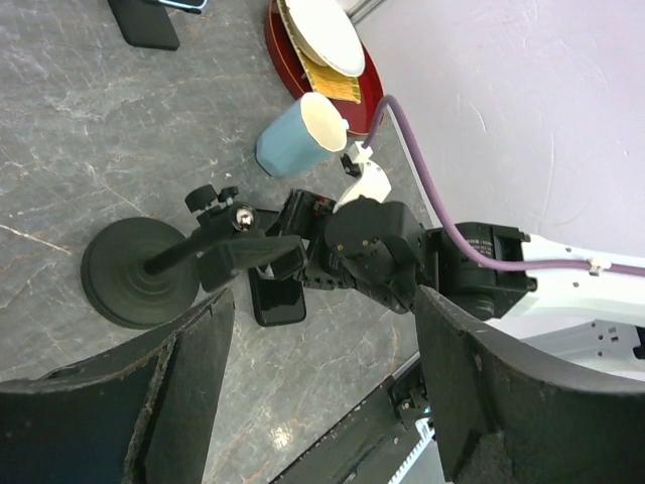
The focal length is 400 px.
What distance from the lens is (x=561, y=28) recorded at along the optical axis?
704 millimetres

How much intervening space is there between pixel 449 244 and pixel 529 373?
281 mm

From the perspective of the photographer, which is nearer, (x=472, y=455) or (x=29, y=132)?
(x=472, y=455)

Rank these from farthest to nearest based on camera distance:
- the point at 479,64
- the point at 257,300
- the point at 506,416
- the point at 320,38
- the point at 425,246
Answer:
the point at 479,64 > the point at 320,38 > the point at 257,300 > the point at 425,246 > the point at 506,416

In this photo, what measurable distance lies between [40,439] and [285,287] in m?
0.454

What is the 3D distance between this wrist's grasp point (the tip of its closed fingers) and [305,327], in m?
0.390

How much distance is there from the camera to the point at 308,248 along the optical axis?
0.419 m

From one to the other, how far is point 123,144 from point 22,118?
87mm

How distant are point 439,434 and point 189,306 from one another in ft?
1.115

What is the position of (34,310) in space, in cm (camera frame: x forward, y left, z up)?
(32.1, 24.1, -5.5)

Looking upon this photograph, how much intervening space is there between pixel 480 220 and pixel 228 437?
0.672 m

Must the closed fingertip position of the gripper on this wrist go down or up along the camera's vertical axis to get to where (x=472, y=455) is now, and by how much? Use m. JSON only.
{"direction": "down", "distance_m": 0.030}

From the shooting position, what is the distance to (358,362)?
57.8 centimetres

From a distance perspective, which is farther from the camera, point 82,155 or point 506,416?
point 82,155

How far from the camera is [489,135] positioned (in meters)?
0.811

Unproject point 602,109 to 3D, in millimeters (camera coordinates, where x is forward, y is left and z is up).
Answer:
(691, -485, 237)

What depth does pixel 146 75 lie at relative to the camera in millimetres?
463

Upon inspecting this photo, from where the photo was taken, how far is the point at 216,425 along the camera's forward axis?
15.77 inches

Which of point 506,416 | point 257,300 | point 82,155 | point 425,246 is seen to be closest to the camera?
point 506,416

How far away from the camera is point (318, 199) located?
421 mm

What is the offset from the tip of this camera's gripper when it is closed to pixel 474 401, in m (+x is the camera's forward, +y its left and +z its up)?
(-0.062, -0.034, -0.017)

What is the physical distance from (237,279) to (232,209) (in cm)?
21.1

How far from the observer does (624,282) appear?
0.327 metres

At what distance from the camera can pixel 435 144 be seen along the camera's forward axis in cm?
87.8

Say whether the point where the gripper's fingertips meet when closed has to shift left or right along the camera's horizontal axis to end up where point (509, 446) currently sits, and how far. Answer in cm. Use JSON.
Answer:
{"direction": "right", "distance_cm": 3.5}

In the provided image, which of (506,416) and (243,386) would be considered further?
(243,386)

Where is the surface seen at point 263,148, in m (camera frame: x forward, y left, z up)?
(0.530, 0.087, 0.127)
